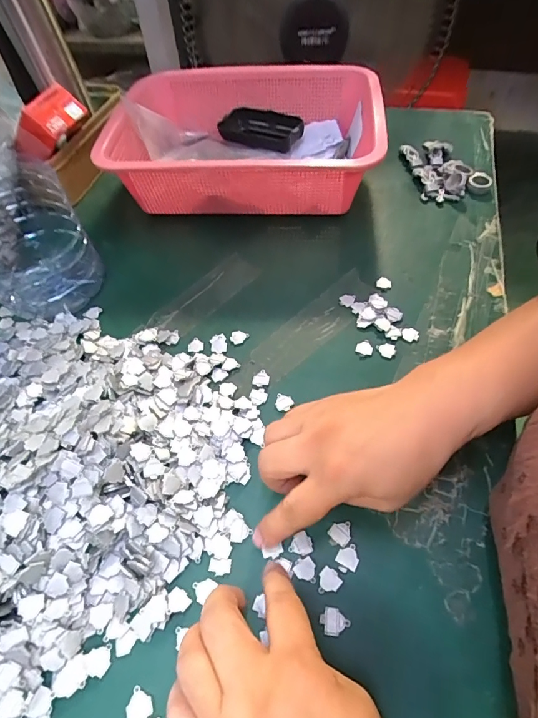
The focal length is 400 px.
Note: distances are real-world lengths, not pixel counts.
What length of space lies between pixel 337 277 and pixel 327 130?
0.750 ft

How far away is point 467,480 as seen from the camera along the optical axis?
0.282 m

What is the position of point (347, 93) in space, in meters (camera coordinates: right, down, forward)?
(0.096, -0.322, 0.483)

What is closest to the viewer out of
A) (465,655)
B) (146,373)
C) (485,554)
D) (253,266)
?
(465,655)

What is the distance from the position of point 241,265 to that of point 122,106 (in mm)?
232

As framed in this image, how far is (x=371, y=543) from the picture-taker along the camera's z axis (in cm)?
26.3

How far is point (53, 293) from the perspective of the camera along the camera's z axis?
1.326 feet

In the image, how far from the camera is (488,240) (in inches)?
16.61

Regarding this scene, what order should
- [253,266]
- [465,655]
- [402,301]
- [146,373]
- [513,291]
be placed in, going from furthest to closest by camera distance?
1. [513,291]
2. [253,266]
3. [402,301]
4. [146,373]
5. [465,655]

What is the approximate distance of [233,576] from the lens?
258mm

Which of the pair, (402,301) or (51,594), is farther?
(402,301)

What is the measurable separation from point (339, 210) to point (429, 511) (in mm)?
317

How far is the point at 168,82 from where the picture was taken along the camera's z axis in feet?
1.622

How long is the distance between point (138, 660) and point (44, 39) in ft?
1.990

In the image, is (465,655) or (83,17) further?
(83,17)

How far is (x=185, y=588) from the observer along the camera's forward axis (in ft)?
0.838

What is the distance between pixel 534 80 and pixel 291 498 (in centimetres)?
195.7

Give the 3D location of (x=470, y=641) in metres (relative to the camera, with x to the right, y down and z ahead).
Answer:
(0.117, 0.163, 0.230)

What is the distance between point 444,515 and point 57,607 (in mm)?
254

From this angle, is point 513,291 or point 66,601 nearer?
point 66,601

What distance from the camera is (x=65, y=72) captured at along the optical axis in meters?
0.479

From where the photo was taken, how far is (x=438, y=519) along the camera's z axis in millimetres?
269

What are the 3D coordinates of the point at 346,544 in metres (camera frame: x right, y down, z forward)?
(0.051, 0.122, 0.263)
